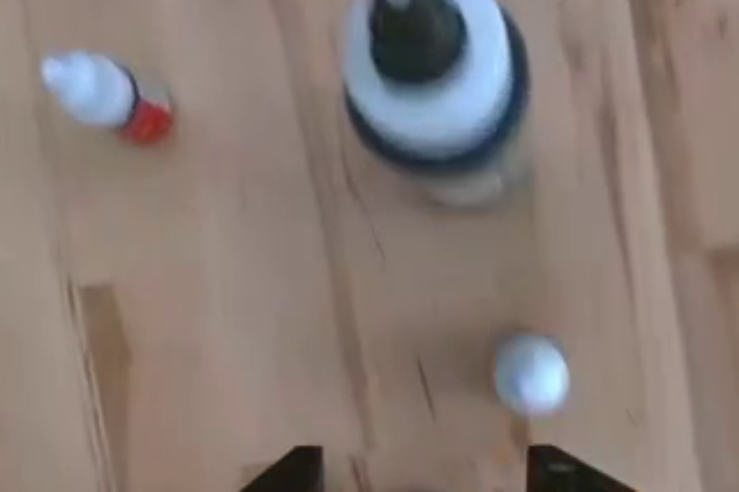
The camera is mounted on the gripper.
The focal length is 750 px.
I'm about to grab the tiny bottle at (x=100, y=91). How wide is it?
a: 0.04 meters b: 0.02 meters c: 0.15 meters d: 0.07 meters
b

